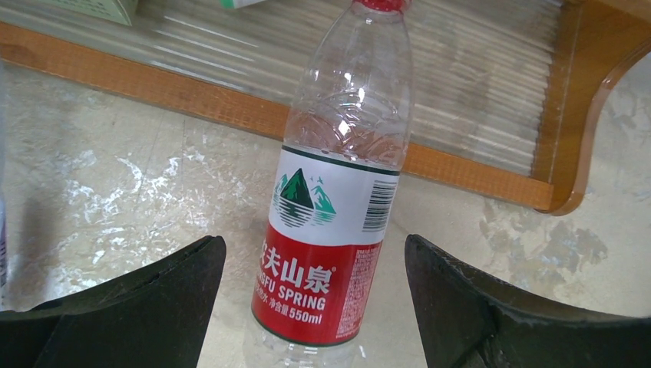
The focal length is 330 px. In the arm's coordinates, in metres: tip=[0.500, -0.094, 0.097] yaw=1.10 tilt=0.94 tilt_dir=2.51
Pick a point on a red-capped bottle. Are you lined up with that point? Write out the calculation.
Red-capped bottle: at (346, 130)
Going straight down, the gripper lands at: (313, 240)
Offset right in the picture ≈ 0.014 m
Offset up in the picture ≈ 0.050 m
Picture right, in the arm's axes = (cos(yaw), sin(yaw)) = (cos(1.10), sin(1.10)) = (0.454, 0.891)
Picture up, in the arm's axes = (-sin(yaw), cos(yaw)) = (-0.891, 0.454)
Move = offset right · picture right + offset up · picture up = 0.014 · (0.454, 0.891) + 0.050 · (-0.891, 0.454) = (-0.038, 0.035) m
New position = tip + move = (0.500, -0.094) + (-0.038, 0.035) = (0.462, -0.059) m
Distance to move = √((-0.038)² + 0.035²) = 0.052 m
Lined up (within 0.02 m)? 0.052 ≥ 0.02, so no
